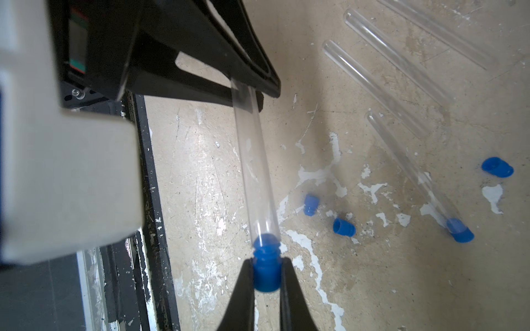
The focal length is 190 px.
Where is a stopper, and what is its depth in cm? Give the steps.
Pixel: (267, 276)
Edge pixels: (252, 263), (281, 262)
Apparent size = sqrt((281 - 252)**2 + (263 - 262)**2) = 29 px
Real size ~ 1.3 cm
Distance = focal length * real size / apparent size = 190 * 1.3 / 29 = 8.5 cm
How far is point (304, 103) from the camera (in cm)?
22.6
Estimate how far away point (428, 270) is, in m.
0.205
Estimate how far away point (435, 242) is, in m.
0.206
